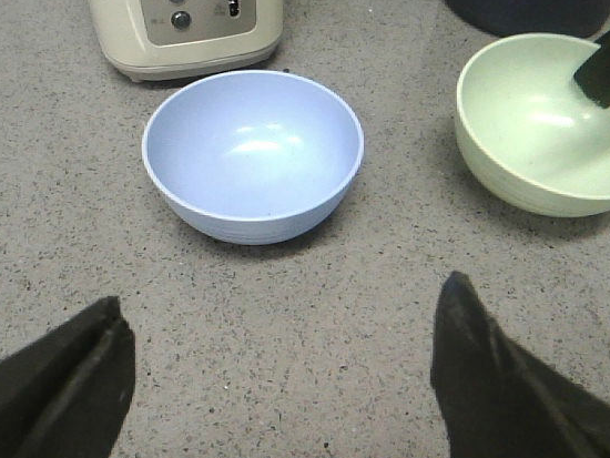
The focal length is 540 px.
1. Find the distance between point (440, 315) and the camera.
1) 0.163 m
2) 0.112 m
2
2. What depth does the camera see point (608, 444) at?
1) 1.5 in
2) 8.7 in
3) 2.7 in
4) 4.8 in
3
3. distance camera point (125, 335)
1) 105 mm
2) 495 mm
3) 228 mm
1
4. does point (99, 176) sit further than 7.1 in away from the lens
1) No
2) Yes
2
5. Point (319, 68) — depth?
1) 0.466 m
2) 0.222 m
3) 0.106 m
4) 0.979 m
1
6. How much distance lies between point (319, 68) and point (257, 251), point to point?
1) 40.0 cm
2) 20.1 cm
2
